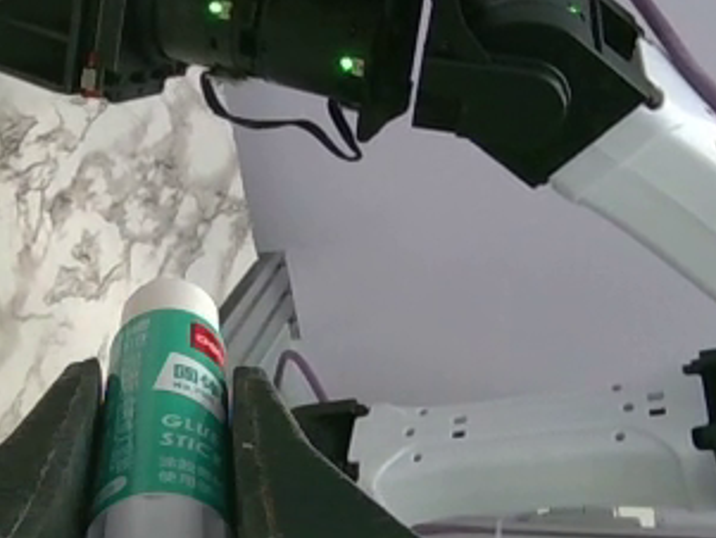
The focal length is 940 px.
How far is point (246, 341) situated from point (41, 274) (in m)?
0.318

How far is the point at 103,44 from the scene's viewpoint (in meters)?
0.381

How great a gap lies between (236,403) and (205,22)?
28.1cm

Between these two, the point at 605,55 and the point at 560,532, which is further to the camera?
the point at 560,532

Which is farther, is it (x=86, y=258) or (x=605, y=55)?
(x=86, y=258)

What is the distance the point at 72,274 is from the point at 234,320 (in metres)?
0.260

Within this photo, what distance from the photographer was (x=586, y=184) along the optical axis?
0.388 meters

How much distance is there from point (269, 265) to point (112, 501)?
754 mm

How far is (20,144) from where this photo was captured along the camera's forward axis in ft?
1.571

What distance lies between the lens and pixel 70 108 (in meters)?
0.532

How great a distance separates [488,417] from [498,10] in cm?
26.0

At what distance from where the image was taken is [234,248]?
2.577 ft

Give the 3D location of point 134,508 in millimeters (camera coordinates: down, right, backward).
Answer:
(28, -26, -106)

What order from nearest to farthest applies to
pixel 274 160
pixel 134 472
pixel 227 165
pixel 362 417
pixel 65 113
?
pixel 134 472 → pixel 65 113 → pixel 362 417 → pixel 227 165 → pixel 274 160

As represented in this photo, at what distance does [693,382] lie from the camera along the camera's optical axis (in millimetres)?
507

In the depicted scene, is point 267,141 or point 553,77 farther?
point 267,141

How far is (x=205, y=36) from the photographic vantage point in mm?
379

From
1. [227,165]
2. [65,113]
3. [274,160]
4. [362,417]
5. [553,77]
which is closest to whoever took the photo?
[553,77]

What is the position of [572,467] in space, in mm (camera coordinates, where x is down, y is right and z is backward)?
(104, 109, -508)

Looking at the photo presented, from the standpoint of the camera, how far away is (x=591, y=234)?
2.670 feet

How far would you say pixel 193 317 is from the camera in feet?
0.493

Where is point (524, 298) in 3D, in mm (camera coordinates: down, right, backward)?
(26, 142, -850)

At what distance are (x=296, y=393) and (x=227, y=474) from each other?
80.7cm
